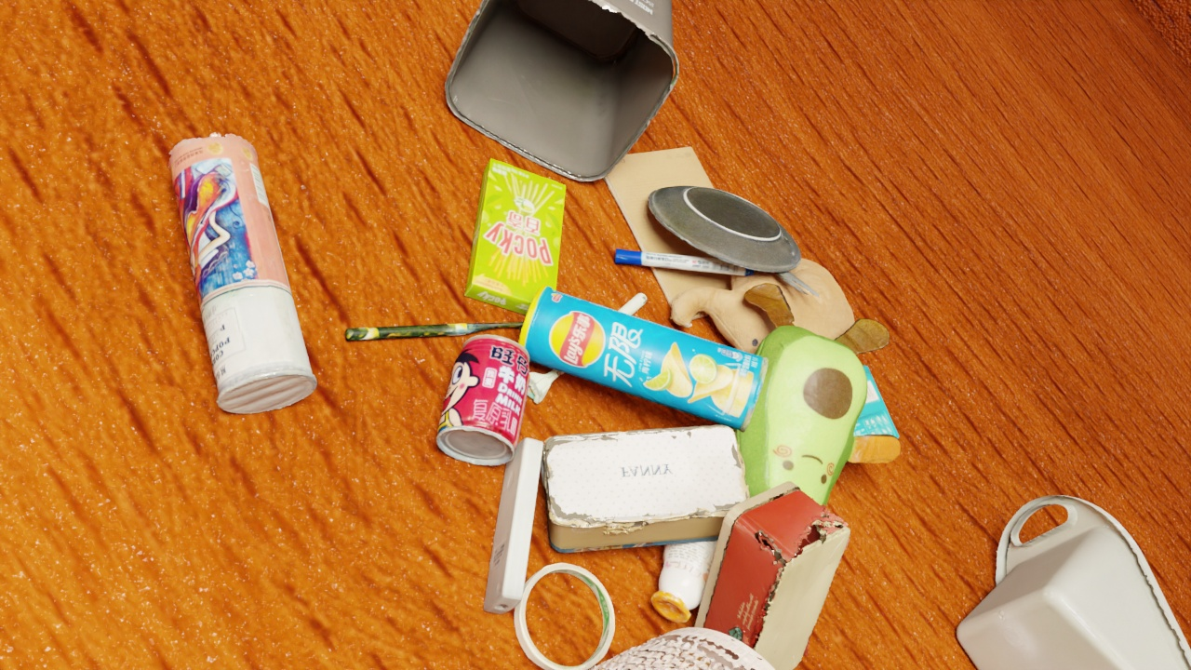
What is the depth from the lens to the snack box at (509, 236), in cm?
83.9
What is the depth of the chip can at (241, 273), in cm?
66.5
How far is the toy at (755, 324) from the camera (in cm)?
91.9
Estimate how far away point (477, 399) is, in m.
0.685
